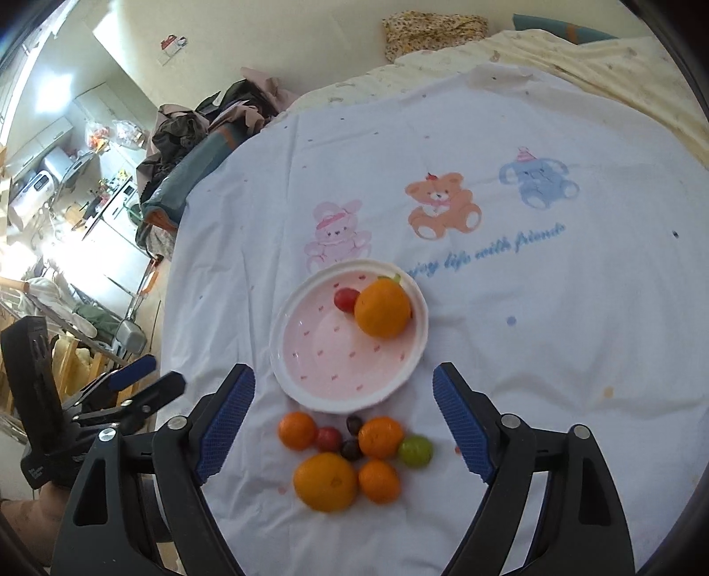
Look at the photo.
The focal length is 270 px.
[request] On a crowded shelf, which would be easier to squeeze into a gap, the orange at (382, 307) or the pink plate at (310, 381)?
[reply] The orange
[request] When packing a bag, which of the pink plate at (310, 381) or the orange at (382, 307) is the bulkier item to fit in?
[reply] The pink plate
